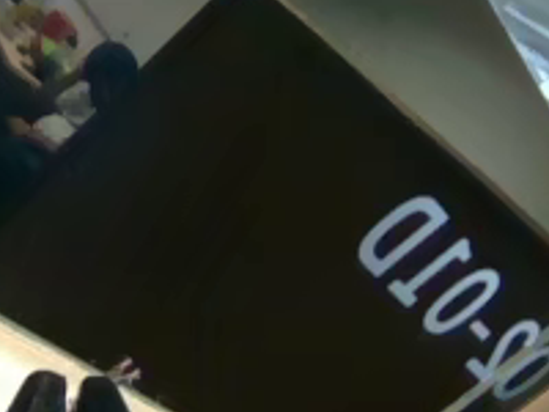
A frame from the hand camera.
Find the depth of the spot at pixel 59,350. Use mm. Roughly 739 millimetres.
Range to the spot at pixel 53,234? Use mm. Roughly 671 millimetres.
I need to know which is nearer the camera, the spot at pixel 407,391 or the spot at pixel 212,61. The spot at pixel 212,61.
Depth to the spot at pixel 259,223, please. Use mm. Roughly 765 millimetres.
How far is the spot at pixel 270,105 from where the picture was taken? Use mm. Roughly 694 millimetres.
